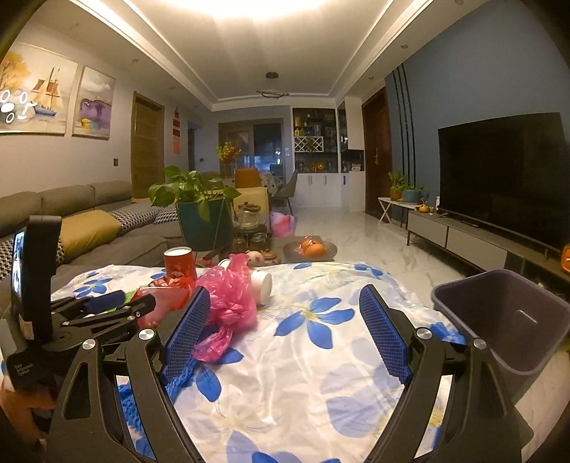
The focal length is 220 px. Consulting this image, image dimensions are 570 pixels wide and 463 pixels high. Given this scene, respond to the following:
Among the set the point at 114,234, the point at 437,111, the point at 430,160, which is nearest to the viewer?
the point at 114,234

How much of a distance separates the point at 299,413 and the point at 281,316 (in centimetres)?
14.7

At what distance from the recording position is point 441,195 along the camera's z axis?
177.0 cm

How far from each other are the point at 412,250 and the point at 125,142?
3594 mm

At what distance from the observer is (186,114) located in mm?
3830

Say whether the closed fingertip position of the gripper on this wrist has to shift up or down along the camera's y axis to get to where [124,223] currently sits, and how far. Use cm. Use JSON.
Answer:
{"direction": "up", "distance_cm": 13.3}

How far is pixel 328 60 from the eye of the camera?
263.7cm

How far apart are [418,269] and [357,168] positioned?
3.27 m

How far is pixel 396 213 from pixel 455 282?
304.1 centimetres

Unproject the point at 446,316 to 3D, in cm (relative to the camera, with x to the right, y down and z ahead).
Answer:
(21.4, 10.8, 21.6)

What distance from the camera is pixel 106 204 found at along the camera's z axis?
64.87 inches

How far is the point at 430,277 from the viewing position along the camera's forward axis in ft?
4.68

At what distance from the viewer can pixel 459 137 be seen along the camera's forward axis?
1.36 m

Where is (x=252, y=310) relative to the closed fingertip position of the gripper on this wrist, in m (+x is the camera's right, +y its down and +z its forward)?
(-0.042, 0.062, 0.142)

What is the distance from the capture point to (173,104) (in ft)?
10.59

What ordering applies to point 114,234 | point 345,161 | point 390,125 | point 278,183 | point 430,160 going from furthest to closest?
point 345,161, point 278,183, point 390,125, point 430,160, point 114,234

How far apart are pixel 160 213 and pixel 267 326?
2.19m

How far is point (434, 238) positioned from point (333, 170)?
11.650 feet

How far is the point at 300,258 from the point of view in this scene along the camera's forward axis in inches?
33.11

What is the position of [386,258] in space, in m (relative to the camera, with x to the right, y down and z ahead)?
(0.960, 0.225, 1.908)

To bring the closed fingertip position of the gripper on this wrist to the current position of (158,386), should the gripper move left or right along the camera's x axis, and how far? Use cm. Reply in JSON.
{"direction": "left", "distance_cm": 3.9}

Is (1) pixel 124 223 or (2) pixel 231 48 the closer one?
(1) pixel 124 223

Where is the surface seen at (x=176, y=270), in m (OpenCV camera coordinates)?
(-0.182, 0.062, 0.338)

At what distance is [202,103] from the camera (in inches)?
149.34

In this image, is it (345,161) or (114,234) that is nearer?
(114,234)

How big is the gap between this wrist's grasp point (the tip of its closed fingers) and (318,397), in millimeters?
111
